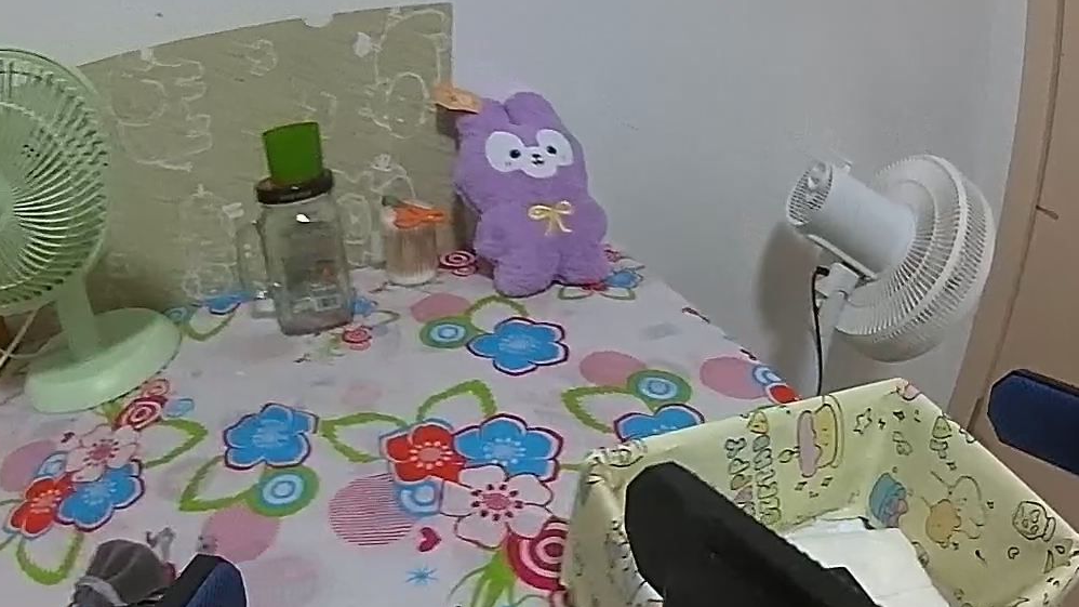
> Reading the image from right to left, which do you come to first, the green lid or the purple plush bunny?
the purple plush bunny
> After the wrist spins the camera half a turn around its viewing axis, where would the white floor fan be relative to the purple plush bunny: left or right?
left
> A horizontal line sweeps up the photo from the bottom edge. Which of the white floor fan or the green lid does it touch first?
the white floor fan
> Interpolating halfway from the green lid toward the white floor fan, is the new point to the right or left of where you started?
right
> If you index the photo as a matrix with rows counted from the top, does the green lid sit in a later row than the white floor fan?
no
